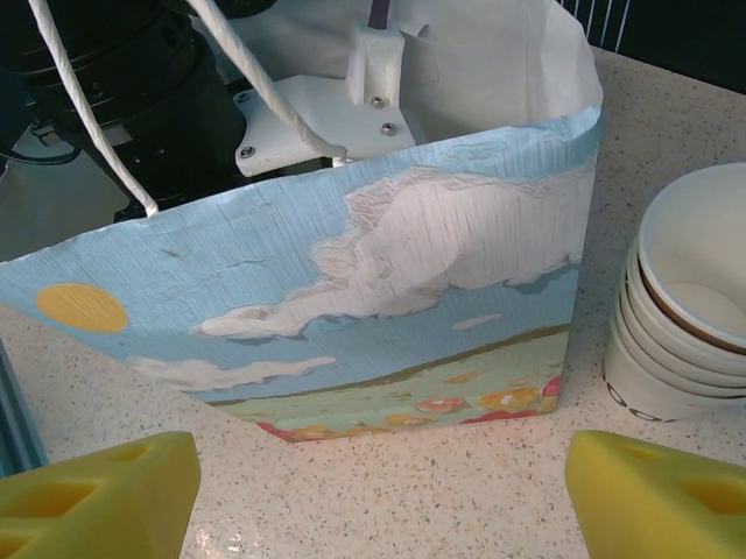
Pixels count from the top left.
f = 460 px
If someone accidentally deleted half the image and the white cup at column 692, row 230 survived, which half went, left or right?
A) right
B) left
B
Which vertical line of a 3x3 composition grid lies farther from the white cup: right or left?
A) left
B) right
A
